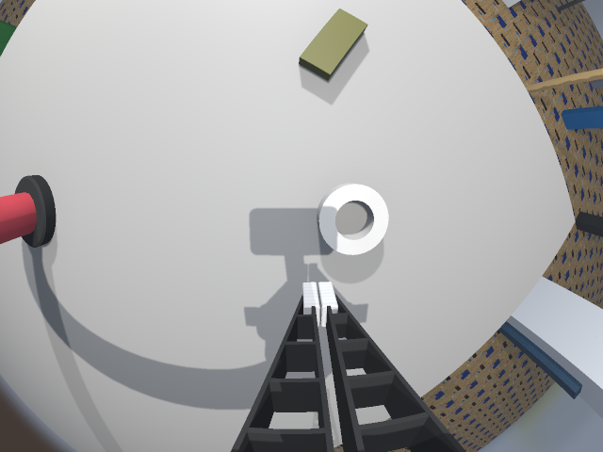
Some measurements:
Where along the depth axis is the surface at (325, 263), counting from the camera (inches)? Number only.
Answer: 8.8
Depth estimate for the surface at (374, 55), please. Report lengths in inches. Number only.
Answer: 7.3
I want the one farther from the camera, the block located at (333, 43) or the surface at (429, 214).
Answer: surface at (429, 214)
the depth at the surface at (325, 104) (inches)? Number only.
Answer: 7.7
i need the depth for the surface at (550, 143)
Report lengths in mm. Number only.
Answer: 207
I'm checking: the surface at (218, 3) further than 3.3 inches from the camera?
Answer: Yep
